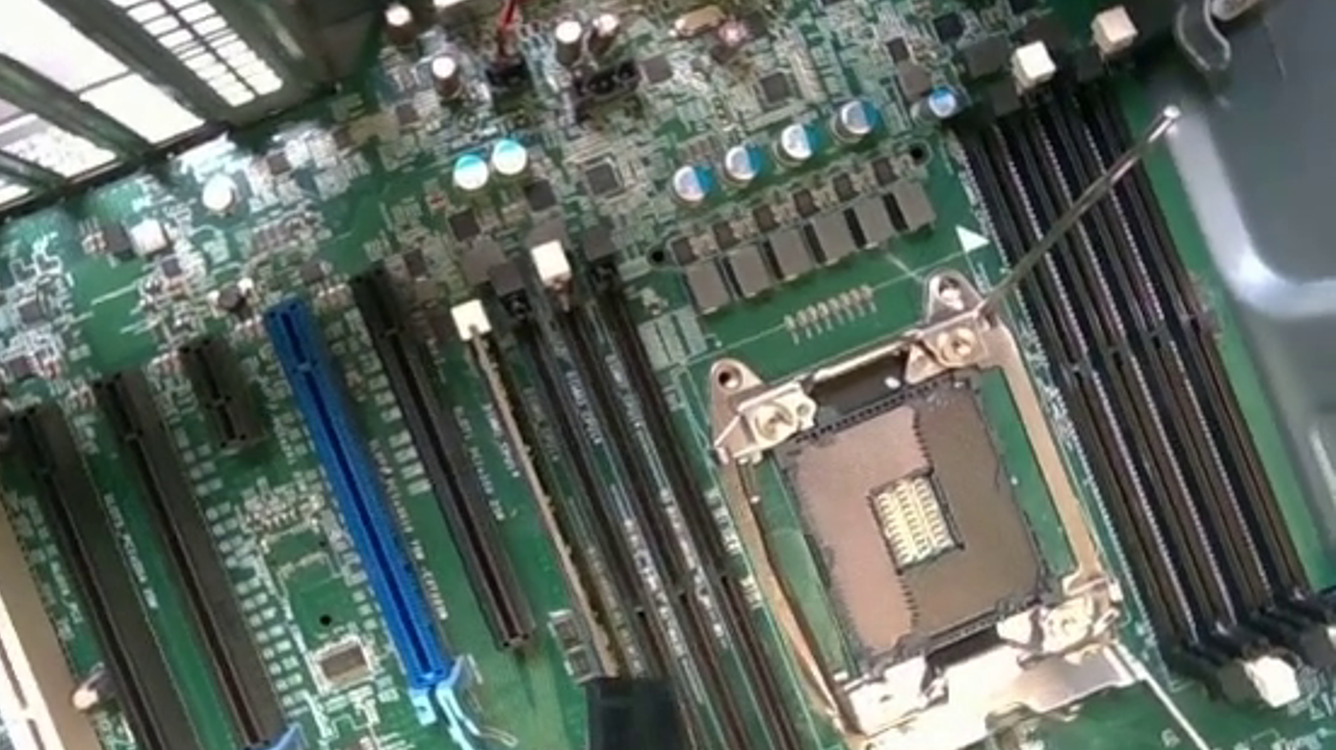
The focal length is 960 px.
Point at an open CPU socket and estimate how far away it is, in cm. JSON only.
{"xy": [913, 523], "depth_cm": 22.4}
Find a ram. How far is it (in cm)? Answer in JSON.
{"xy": [531, 485], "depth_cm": 22.0}
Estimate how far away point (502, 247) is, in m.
0.221
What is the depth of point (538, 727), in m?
0.220
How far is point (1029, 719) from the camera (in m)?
0.225
